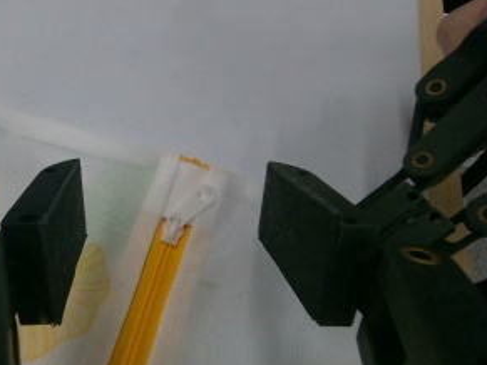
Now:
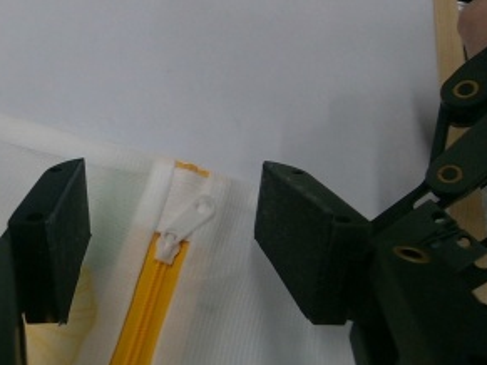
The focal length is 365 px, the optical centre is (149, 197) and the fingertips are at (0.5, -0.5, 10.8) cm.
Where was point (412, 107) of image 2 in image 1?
[398, 111]
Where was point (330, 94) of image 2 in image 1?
[323, 98]
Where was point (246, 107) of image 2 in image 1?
[246, 110]
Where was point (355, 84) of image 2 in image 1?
[346, 89]
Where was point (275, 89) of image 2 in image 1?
[272, 93]
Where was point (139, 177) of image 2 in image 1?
[148, 169]
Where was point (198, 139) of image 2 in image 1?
[201, 137]
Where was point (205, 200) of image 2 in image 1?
[206, 189]
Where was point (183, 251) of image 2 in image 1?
[186, 234]
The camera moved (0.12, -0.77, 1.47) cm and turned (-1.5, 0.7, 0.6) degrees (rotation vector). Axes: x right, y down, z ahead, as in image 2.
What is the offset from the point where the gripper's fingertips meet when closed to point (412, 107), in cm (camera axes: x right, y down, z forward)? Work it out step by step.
Match in image 1: (398, 111)
Lens distortion: small
Corrected for the turn = (398, 111) rotated by (1.5, -0.7, -0.6) degrees = (392, 99)
Parallax in x = 392 − 412 = -20 px
Pixels from centre = 392 − 149 = 243 px
Depth = (focal length × move right − pixels from centre × move ahead) ÷ parallax = (365 × 0.12 − 243 × 1.47) ÷ (-20) = (43.8 − 357.21) ÷ (-20) = -313.41 ÷ (-20) = 15.7 cm
Right of the camera ≈ 11.5 cm
Down from the camera ≈ -3.9 cm
Offset = (right, down, depth) − fingertips = (11.5, -3.9, 15.7) − (0.5, -0.5, 10.8) = (11.0, -3.4, 4.9) cm
Between the fingers? no
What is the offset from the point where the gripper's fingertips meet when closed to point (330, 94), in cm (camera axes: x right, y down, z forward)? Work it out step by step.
Match in image 1: (323, 98)
Lens distortion: small
Corrected for the turn = (323, 98) rotated by (1.5, -0.7, -0.6) degrees = (318, 86)
Parallax in x = 318 − 330 = -12 px
Pixels from centre = 318 − 149 = 169 px
Depth = (focal length × move right − pixels from centre × move ahead) ÷ parallax = (365 × 0.12 − 169 × 1.47) ÷ (-12) = (43.8 − 248.43) ÷ (-12) = -204.63 ÷ (-12) = 17.1 cm
Right of the camera = (x − centre x) × depth ÷ focal length = (330 − 149) × 17.1 ÷ 365 = 8.5 cm
Down from the camera = (y − centre y) × depth ÷ focal length = (94 − 197) × 17.1 ÷ 365 = -4.8 cm
Offset = (right, down, depth) − fingertips = (8.5, -4.8, 17.1) − (0.5, -0.5, 10.8) = (8.0, -4.3, 6.3) cm
Between the fingers? no
